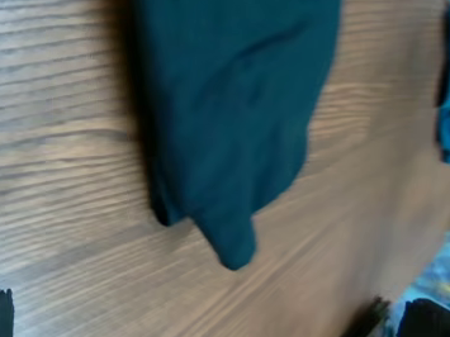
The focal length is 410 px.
| the dark garment at (237, 0) left-right offset | Right 16 mm |
| vertical aim offset for the dark garment at (237, 0), gripper frame | Up 55 mm |
| depth reading for the dark garment at (237, 0) | 220 mm |
